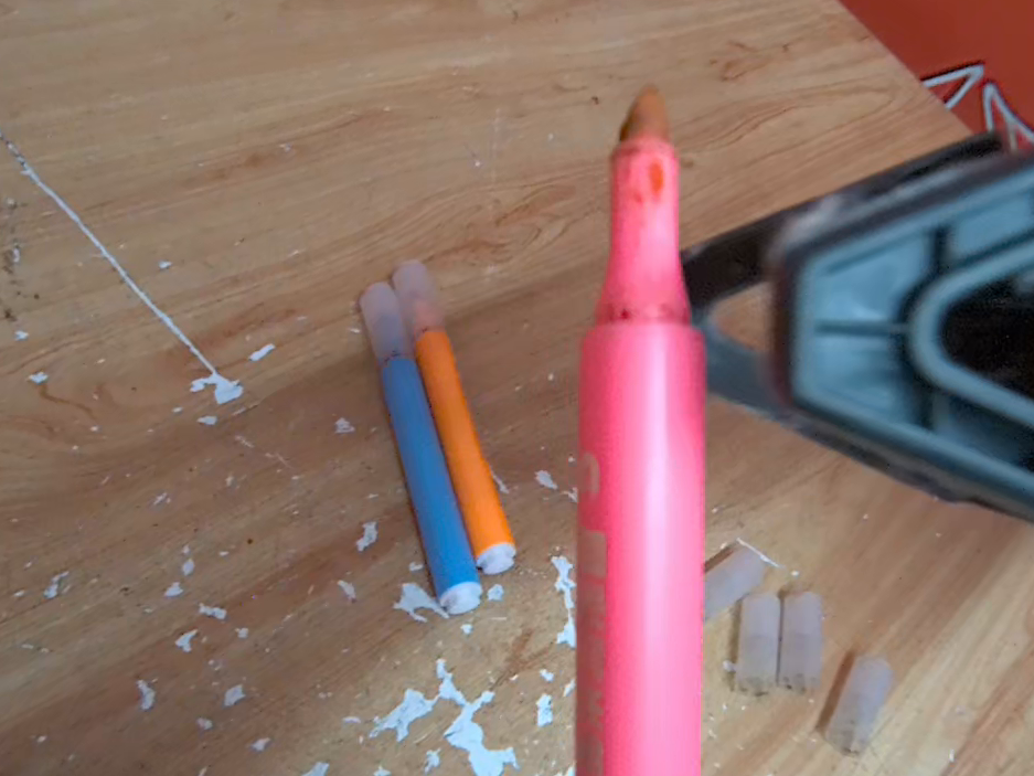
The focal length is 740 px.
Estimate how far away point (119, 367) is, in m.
0.270
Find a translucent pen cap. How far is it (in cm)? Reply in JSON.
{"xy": [379, 301], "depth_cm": 30.6}
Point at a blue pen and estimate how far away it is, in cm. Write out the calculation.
Position in the image: (423, 461)
Endpoints: (377, 283), (463, 612)
Apparent span = √((463 − 377)² + (612 − 283)²) = 340 px
Physical span ≈ 13.6 cm
Depth = focal length × physical span ÷ apparent span = 740 × 13.6 ÷ 340 = 29.6 cm
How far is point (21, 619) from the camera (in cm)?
22.4
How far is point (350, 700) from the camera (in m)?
0.243
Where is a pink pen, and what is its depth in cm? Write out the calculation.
Position in the image: (643, 357)
Endpoints: (578, 634), (701, 635)
Apparent span = √((701 − 578)² + (635 − 634)²) = 123 px
Physical span ≈ 1.4 cm
Depth = focal length × physical span ÷ apparent span = 740 × 1.4 ÷ 123 = 8.4 cm
